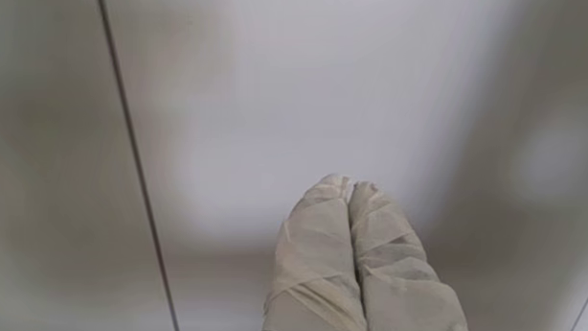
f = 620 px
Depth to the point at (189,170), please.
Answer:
~20 in
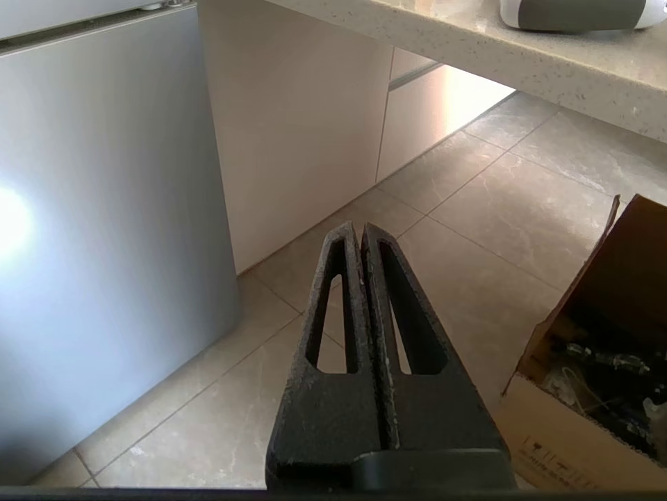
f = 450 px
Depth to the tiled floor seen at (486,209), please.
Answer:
~59 in
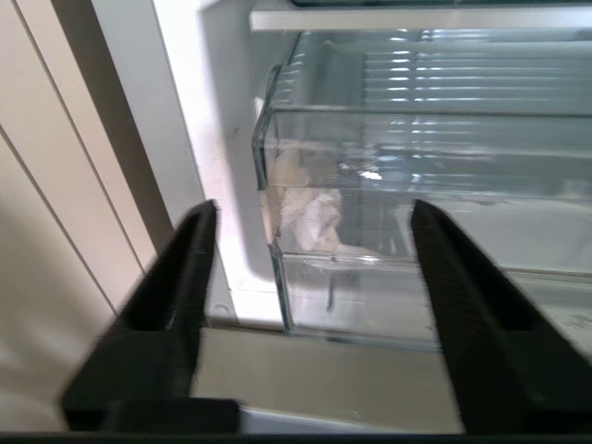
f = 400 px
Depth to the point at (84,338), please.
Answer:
~16 in
